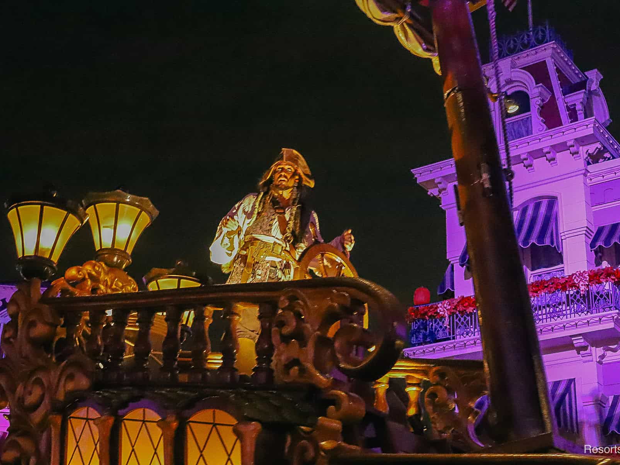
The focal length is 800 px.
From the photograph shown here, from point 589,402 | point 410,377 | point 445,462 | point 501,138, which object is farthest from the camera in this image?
point 501,138

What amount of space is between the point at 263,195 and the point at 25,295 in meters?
2.35

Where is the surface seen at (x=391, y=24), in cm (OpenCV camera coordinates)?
(52, -133, 516)

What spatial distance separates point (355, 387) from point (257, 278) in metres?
2.14

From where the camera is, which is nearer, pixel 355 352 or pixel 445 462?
pixel 445 462

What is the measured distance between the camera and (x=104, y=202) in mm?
6887

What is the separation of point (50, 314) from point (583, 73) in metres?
19.6

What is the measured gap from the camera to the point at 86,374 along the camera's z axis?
504cm

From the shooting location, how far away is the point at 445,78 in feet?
14.9

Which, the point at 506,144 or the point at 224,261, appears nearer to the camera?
the point at 506,144

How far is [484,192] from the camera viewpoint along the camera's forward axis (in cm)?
416

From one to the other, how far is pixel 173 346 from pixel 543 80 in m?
18.2

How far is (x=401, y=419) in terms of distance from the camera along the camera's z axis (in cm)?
556

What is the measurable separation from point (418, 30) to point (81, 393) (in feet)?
10.3

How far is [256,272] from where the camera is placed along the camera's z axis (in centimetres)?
669

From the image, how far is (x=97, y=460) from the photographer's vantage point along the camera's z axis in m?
5.08

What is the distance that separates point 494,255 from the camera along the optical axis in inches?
160

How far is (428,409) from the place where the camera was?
230 inches

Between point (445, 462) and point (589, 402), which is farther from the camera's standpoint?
point (589, 402)

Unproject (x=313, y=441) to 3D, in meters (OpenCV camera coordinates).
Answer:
(0.02, 1.11, 4.28)

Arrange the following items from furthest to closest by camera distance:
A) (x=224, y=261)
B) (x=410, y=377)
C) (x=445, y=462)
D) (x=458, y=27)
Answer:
(x=224, y=261)
(x=410, y=377)
(x=458, y=27)
(x=445, y=462)

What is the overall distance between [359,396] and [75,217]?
8.46ft

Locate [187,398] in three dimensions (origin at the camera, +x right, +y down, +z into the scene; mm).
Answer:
(-718, 970, 4702)
